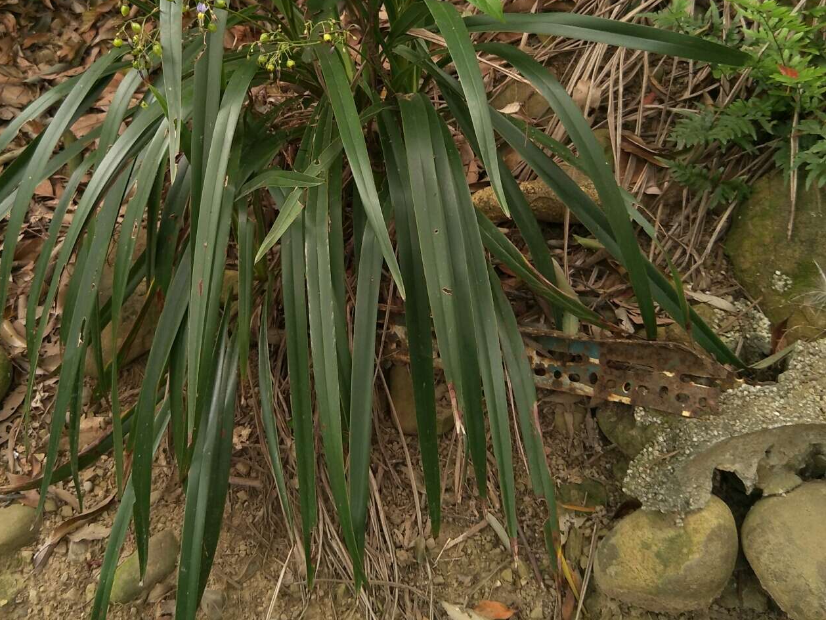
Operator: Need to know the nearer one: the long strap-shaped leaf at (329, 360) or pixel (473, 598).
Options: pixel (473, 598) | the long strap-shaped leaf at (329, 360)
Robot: the long strap-shaped leaf at (329, 360)
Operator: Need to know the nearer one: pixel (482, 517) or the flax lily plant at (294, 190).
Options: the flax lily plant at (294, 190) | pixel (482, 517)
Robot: the flax lily plant at (294, 190)
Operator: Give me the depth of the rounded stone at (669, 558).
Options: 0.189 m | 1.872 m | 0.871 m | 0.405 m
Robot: 0.871 m
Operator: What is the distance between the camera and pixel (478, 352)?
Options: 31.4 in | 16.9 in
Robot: 31.4 in
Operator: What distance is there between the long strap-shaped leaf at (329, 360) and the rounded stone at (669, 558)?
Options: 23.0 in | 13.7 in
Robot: 13.7 in
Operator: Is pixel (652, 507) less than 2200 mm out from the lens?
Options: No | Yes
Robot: Yes
